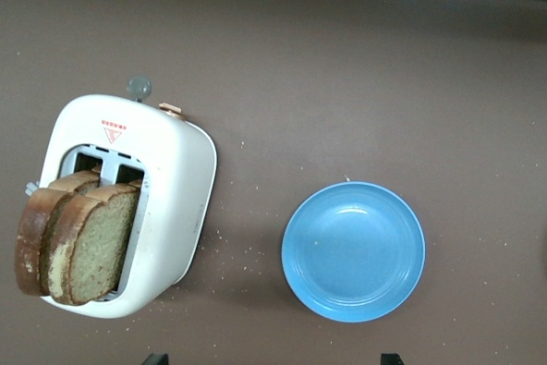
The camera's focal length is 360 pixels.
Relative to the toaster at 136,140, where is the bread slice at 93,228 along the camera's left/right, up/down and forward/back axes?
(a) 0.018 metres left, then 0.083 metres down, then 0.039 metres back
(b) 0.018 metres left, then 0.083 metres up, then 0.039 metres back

(a)

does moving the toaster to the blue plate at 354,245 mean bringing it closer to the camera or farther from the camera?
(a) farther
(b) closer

(a)

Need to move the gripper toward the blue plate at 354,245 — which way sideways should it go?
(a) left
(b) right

(b)

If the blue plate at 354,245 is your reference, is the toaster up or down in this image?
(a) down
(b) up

(b)

